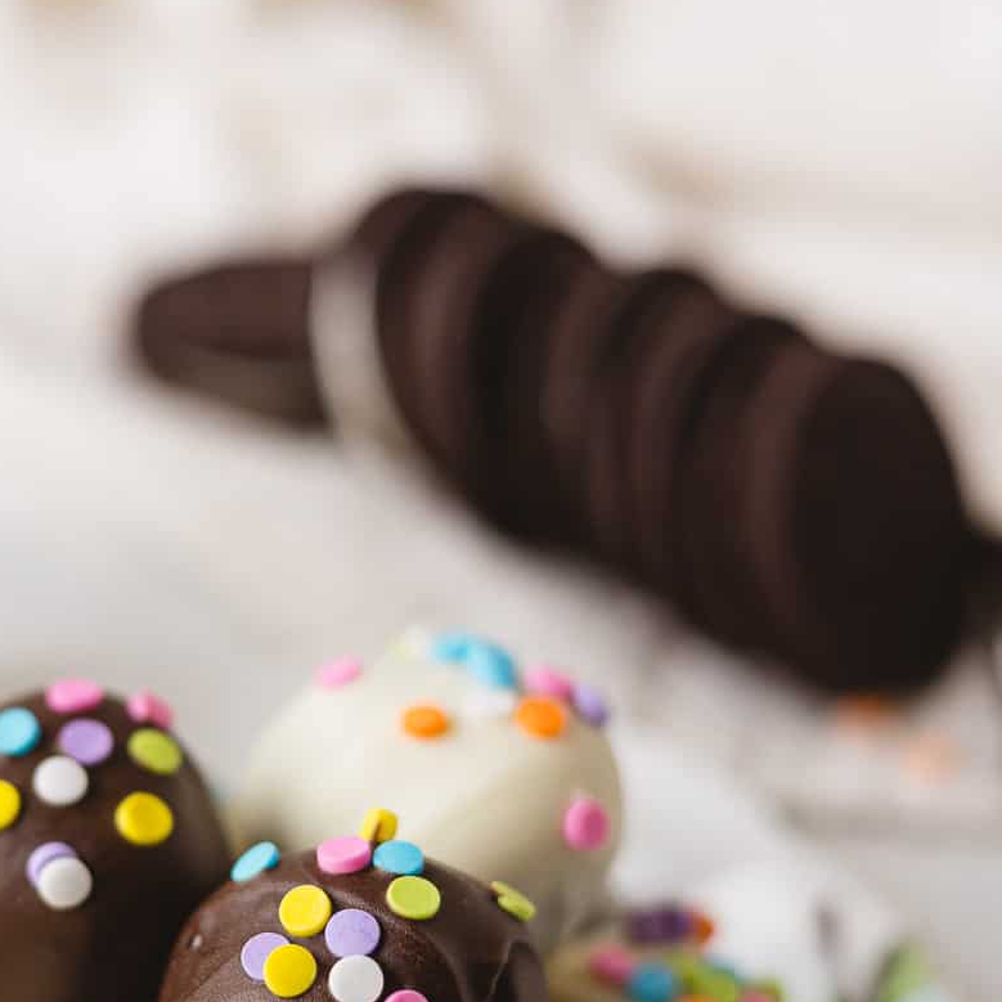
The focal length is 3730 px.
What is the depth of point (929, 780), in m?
0.450
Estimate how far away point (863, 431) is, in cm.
46.0
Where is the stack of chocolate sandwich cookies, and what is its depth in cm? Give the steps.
Position in the image: (614, 427)
Edges: (176, 281), (975, 573)
Apparent size = √((975 - 176)² + (573 - 281)²) = 851 px
True size ≈ 10.7 cm
Distance = focal length · true size / apparent size = 3730 · 10.7 / 851 = 46.9 cm
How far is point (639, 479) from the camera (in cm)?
46.6
